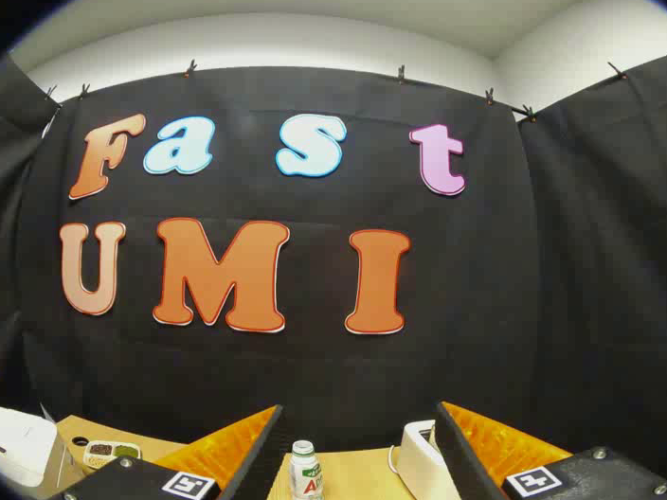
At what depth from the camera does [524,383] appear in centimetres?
78.6

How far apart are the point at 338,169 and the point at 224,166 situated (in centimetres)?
33.3

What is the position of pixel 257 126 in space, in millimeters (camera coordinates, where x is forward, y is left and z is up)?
(858, 240, 436)

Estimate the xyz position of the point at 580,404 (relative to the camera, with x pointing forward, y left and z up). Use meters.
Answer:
(0.550, -0.707, -0.492)

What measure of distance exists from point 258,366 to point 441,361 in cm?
51.8

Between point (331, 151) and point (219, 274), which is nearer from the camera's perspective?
point (219, 274)

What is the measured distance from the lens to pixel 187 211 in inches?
30.95

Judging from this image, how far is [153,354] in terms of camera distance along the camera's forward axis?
710mm

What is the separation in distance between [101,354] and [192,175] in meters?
0.68

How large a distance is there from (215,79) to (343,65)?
50.2cm

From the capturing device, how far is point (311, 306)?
777 millimetres

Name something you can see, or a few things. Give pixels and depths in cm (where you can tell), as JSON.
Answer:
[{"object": "little bottle", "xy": [306, 474], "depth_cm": 39.1}, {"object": "rice cooker", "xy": [14, 443]}, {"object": "toaster", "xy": [423, 477], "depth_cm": 39.3}]

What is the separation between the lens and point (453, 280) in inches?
32.86

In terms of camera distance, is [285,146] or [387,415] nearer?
[387,415]

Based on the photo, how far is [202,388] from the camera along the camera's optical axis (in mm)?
707

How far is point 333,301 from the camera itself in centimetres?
78.7

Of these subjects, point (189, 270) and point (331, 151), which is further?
point (331, 151)

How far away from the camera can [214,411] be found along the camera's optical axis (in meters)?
0.70
